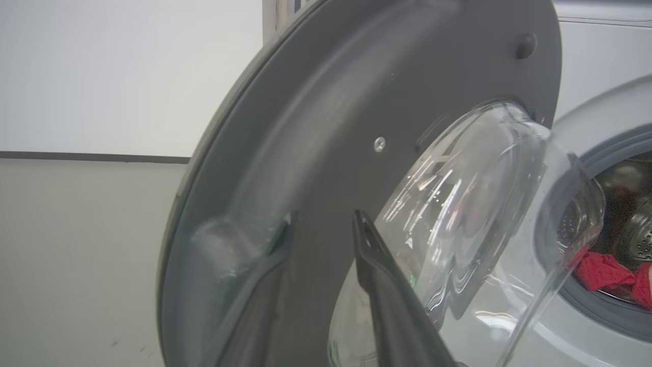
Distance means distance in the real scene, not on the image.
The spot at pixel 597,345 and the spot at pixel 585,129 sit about 14.7 in from each other.
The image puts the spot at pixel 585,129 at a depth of 13.3 in.
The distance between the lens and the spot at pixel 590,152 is 13.5 in.
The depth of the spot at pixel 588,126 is 13.2 in.
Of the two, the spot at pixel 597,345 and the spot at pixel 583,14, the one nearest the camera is the spot at pixel 583,14.
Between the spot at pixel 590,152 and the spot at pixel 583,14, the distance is 7.3 in.
